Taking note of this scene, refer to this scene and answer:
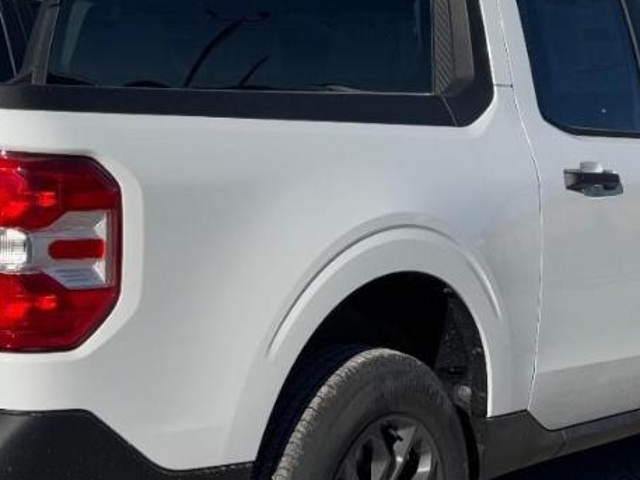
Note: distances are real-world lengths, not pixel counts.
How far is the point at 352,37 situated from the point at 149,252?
1.49 meters

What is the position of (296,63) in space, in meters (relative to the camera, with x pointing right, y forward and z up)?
(-0.07, 4.60, 0.50)

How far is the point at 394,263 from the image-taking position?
3.89 meters

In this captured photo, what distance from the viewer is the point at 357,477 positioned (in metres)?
3.94

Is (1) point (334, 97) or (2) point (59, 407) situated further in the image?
(1) point (334, 97)

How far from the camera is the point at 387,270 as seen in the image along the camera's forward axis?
12.7ft

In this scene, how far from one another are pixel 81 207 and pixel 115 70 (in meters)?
1.86

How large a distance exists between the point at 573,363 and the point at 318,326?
114cm

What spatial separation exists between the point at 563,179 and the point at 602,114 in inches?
17.1

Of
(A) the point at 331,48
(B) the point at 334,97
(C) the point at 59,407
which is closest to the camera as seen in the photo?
(C) the point at 59,407

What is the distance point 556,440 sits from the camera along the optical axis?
15.3ft

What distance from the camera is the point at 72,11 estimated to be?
525 cm

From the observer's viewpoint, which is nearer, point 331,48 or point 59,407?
point 59,407

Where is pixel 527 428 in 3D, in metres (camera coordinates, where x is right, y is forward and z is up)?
(0.57, 4.53, -0.52)

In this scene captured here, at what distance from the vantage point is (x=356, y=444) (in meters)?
3.86

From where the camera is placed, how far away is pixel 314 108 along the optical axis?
12.4 ft

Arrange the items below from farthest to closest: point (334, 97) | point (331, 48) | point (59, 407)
1. point (331, 48)
2. point (334, 97)
3. point (59, 407)

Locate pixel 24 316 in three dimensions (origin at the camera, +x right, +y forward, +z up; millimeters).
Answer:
(-581, 3166, -151)

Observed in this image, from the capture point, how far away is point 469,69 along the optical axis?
438 cm

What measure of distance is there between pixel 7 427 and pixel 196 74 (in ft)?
5.97

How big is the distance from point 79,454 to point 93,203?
1.66ft

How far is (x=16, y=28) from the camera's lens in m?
7.98
